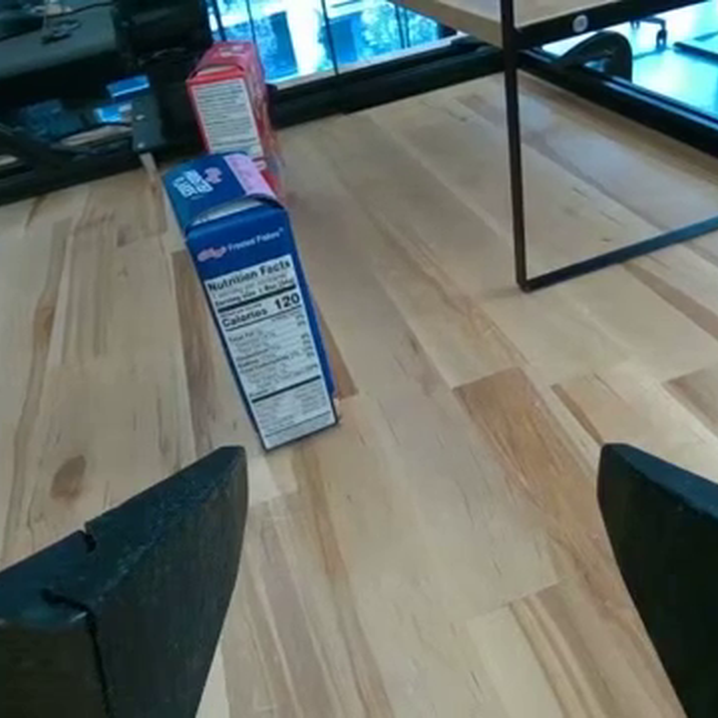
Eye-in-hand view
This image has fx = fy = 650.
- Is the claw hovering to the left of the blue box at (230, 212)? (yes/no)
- No
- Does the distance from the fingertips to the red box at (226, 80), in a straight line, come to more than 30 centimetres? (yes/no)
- Yes
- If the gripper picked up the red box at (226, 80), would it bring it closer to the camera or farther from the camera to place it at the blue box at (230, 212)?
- Closer
